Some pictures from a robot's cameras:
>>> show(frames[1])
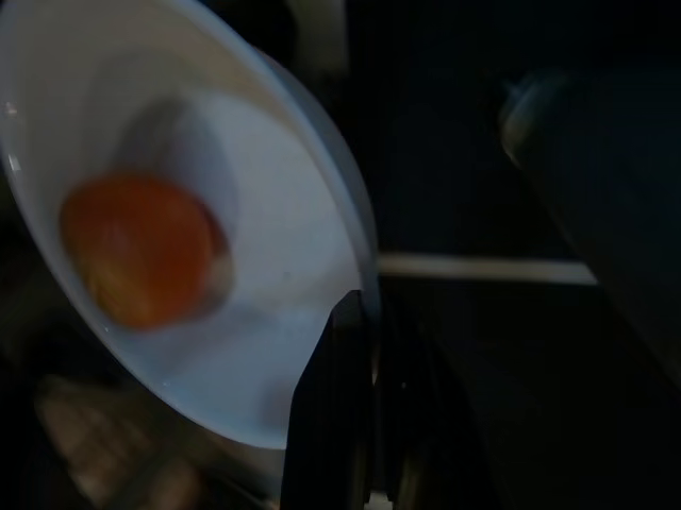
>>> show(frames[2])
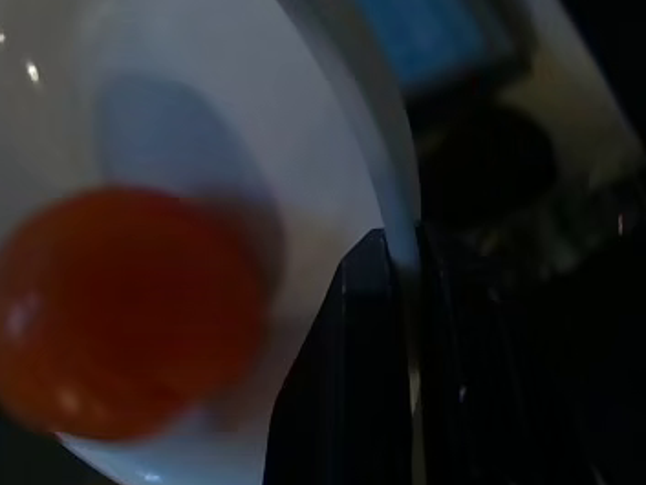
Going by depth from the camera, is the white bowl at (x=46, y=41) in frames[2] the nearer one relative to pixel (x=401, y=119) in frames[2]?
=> nope
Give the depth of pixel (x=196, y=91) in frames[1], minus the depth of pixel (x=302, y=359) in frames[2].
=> 1.8 inches
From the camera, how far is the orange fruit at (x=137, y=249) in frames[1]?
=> approximately 5.5 inches
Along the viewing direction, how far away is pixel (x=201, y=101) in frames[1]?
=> approximately 5.2 inches
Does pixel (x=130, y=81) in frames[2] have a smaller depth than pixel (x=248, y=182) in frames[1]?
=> nope
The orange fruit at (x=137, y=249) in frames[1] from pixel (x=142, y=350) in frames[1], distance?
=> approximately 1.7 inches
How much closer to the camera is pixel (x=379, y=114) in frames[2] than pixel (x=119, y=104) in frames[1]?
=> 1.8 inches
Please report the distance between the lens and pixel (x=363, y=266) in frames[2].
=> approximately 3.7 inches
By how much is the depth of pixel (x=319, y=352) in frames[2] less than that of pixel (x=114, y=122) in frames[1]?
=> 2.4 inches
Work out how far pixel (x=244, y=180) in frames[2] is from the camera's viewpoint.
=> approximately 6.0 inches
